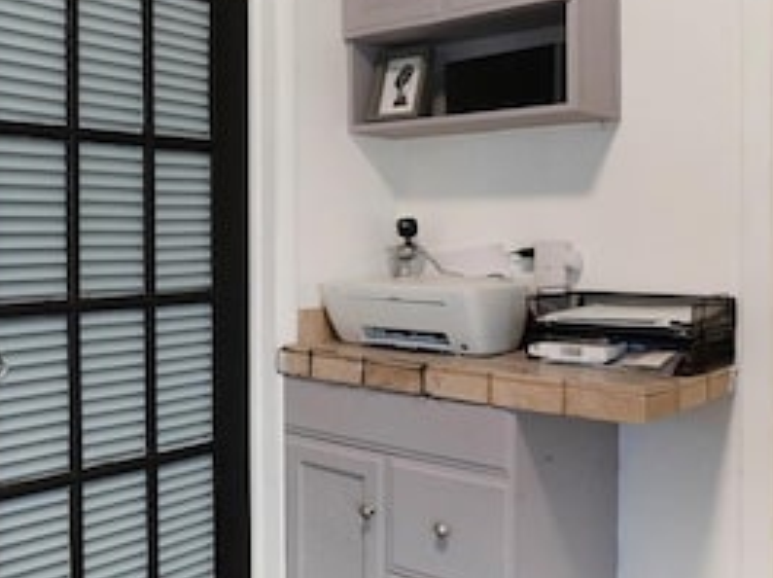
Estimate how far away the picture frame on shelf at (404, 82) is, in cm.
246.5
